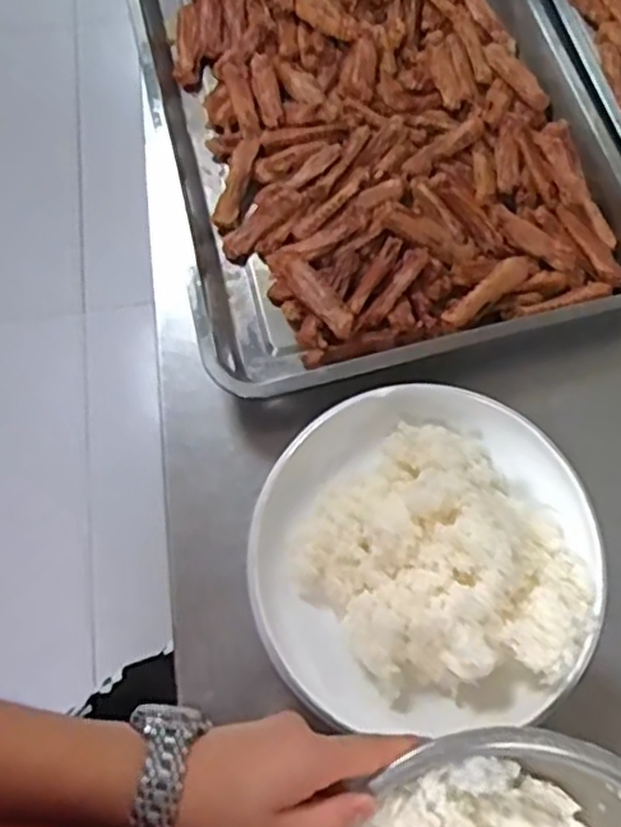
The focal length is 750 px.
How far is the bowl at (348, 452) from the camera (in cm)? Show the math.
Opposite edges: (246, 559), (605, 559)
Physical span ≈ 25.3 cm
Span in the image = 605 - 246 = 359 px
Depth = focal length * physical span / span in the image = 750 * 25.3 / 359 = 52.9 cm
